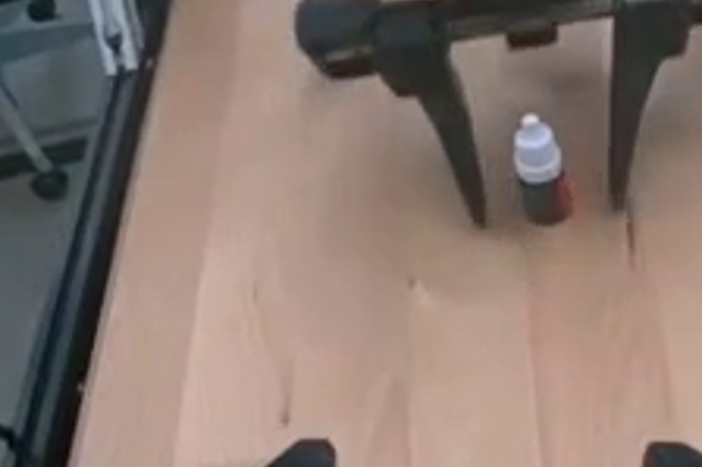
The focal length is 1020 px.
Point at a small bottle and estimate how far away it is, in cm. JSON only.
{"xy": [537, 152], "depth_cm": 38.3}
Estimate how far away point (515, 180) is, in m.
0.429
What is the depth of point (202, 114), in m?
0.523
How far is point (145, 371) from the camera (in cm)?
42.6
